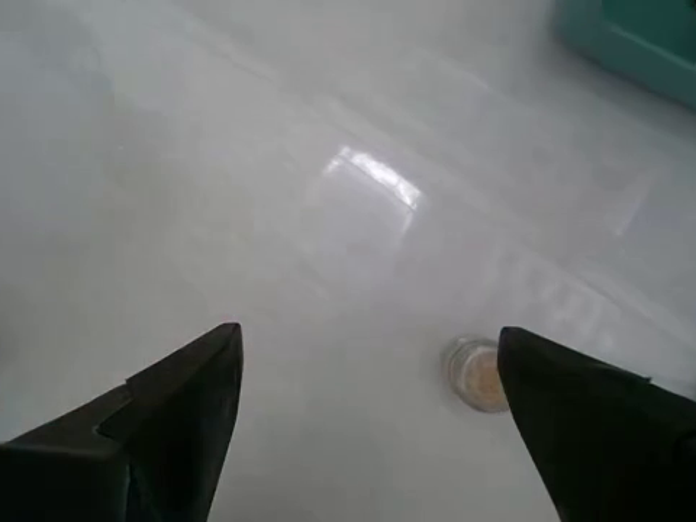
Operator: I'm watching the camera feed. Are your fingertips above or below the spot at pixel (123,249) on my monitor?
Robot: The fingertips appear below the spot at pixel (123,249) in the photo.
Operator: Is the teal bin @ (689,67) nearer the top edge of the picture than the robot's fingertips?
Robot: Yes.
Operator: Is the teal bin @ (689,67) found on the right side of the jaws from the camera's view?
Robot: Yes.
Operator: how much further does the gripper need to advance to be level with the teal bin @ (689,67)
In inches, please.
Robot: 7.3 inches more.
